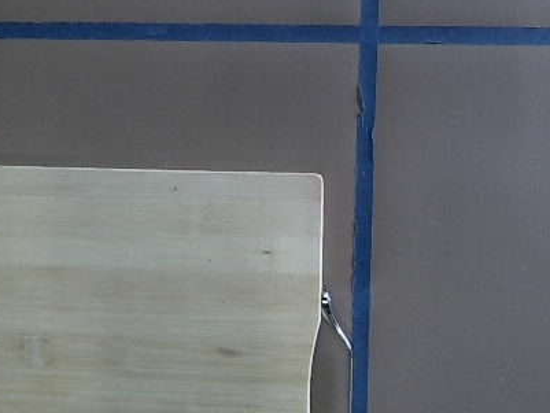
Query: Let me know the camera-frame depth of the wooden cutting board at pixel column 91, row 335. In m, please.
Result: around 0.359 m
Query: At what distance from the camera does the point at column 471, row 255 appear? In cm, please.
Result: around 35.0 cm
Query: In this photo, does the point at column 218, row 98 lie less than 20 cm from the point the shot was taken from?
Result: no
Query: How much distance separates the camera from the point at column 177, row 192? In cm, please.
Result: around 35.3 cm
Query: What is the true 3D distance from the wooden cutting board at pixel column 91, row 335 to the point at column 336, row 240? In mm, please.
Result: around 145 mm
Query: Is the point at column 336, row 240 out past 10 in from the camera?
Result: yes
